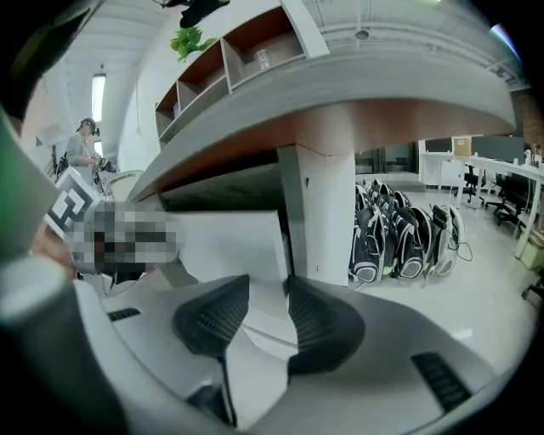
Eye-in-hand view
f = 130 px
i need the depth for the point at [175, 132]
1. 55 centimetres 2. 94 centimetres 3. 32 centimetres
1.
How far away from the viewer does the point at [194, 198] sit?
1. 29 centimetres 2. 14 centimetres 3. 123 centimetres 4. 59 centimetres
2.
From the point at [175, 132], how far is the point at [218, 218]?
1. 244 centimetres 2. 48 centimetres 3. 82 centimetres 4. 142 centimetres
3.
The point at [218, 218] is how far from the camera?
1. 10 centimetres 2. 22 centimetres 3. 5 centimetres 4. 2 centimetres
1.
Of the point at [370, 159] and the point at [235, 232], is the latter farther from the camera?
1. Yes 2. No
2.
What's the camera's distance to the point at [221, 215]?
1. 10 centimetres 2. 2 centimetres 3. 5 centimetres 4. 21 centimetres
1.
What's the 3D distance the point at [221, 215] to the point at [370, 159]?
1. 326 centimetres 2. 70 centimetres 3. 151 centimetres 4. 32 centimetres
1.
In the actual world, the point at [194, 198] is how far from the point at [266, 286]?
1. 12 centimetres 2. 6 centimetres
1.
